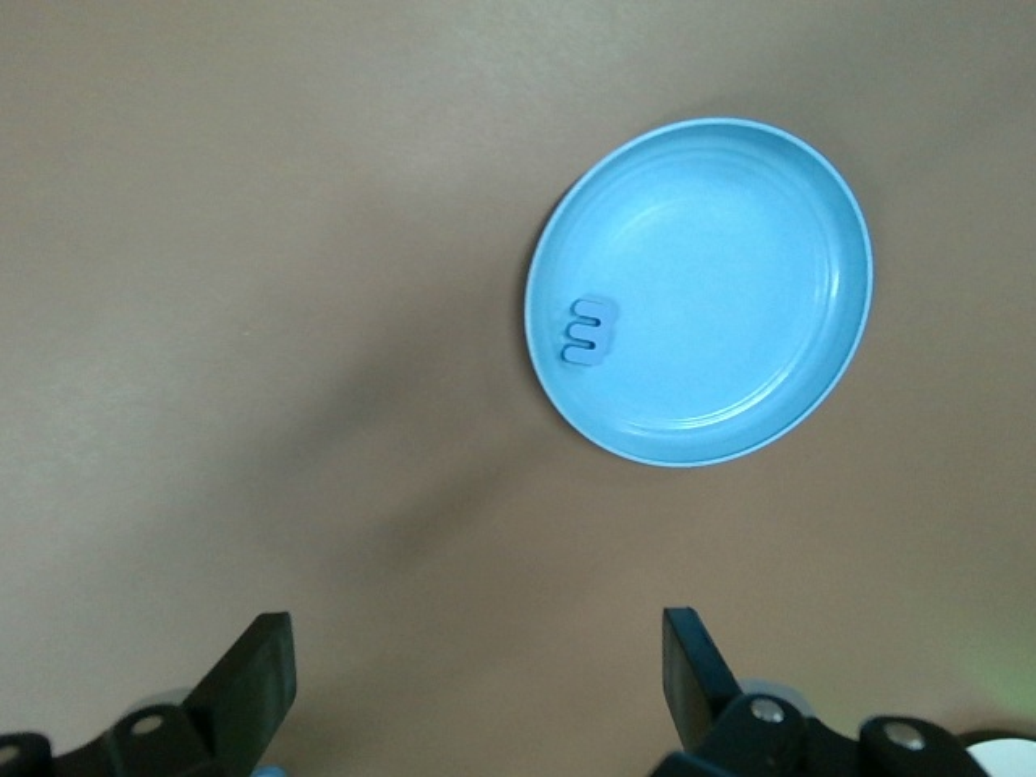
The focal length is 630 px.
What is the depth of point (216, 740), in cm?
11.2
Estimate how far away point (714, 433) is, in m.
0.390
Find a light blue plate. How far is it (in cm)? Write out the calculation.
Position in the image: (703, 274)
Opposite edges: (569, 422), (828, 163)
Span in pixels = √((828 - 569)² + (422 - 163)²) = 366 px
Physical span ≈ 19.7 cm
Distance = focal length · physical span / span in pixels = 630 · 19.7 / 366 = 33.9 cm
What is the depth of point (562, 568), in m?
0.433
